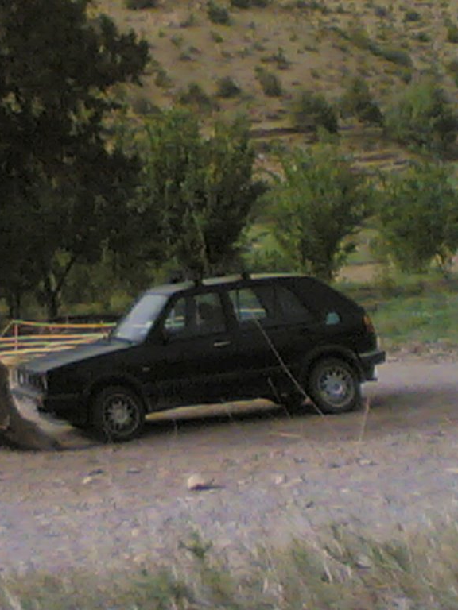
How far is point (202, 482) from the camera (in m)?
8.918
